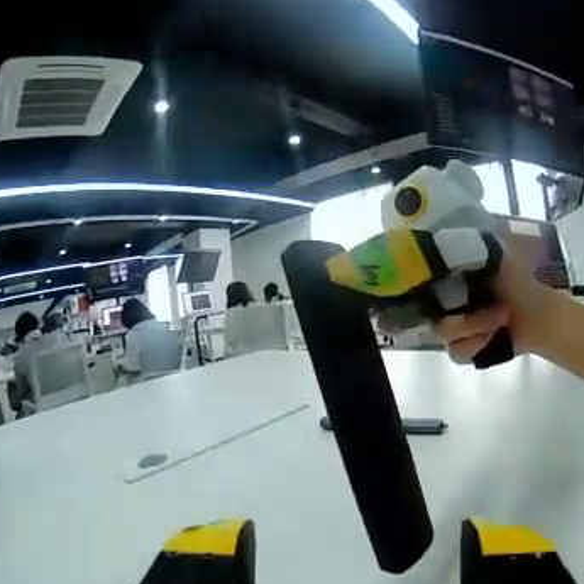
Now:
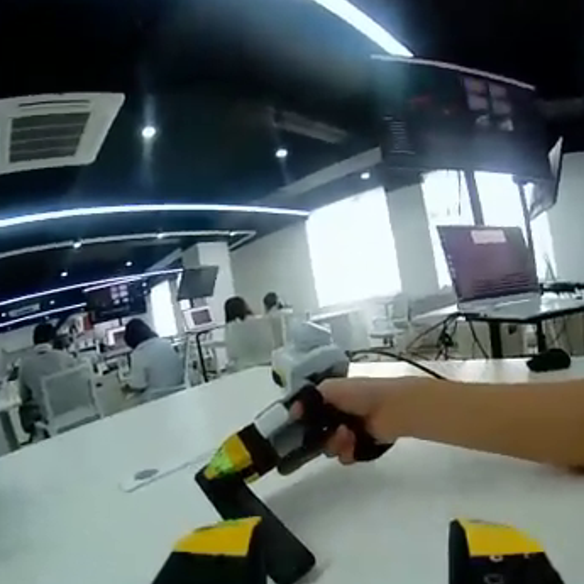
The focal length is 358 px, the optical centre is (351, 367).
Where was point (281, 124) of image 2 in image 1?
[296, 110]
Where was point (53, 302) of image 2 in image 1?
[49, 280]
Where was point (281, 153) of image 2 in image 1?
[294, 140]
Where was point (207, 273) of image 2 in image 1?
[209, 257]
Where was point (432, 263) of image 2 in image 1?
hidden
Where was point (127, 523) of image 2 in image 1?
[127, 528]
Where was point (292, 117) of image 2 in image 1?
[307, 104]
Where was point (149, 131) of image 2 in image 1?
[162, 106]
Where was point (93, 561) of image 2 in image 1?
[80, 582]
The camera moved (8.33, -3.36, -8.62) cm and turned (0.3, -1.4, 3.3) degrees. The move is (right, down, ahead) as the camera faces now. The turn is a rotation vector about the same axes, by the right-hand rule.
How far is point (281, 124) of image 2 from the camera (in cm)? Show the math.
Match in image 1: (296, 110)
Lens distortion: too large to triangulate
Depth by eye ≈ 302.7 cm
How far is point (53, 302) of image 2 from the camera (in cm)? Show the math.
Match in image 1: (49, 280)
Lens distortion: too large to triangulate
Depth by eye ≈ 474.4 cm
